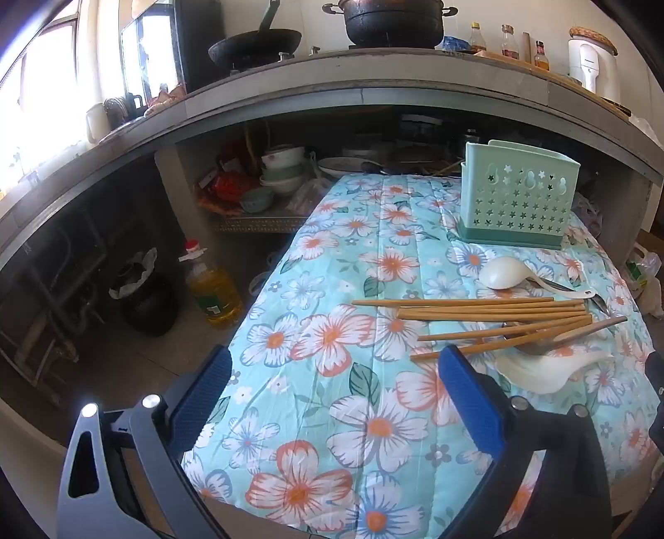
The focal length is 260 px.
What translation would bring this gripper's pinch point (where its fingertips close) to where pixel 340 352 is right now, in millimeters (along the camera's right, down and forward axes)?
(7, 26, 75)

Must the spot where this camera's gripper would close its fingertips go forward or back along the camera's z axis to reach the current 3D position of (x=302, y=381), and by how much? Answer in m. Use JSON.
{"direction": "forward", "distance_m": 0.057}

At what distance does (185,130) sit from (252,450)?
0.735 meters

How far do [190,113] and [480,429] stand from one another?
0.716 metres

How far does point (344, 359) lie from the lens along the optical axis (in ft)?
0.651

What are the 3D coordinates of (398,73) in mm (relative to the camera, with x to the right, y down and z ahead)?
(115, -358, 325)

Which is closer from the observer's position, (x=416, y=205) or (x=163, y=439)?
(x=163, y=439)

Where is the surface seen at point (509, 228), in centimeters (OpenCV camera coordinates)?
(24.9, -7.2, 29.1)

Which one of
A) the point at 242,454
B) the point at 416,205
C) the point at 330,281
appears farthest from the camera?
the point at 416,205

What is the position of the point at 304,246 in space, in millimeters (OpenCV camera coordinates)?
(-36, -44, 332)

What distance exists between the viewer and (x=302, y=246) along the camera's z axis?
337 mm

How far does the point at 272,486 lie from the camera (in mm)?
127

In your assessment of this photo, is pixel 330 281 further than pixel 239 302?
No

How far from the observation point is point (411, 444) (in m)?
0.139

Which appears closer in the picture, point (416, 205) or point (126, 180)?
point (416, 205)

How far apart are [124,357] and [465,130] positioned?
1.654 metres

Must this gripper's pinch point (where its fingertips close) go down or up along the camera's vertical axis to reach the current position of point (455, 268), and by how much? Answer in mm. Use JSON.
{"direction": "up", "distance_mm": 47}

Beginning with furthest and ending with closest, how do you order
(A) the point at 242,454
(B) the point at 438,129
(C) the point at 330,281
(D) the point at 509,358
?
(B) the point at 438,129
(C) the point at 330,281
(D) the point at 509,358
(A) the point at 242,454

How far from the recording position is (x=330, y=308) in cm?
24.7

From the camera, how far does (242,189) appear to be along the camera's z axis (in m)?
0.782

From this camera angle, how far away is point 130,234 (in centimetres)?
95.0

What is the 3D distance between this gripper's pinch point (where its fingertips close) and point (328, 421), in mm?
72

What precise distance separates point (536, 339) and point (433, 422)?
0.425ft

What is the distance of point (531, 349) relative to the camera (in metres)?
0.176

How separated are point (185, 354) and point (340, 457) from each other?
897 mm

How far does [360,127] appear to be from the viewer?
0.816m

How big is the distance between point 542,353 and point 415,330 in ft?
0.440
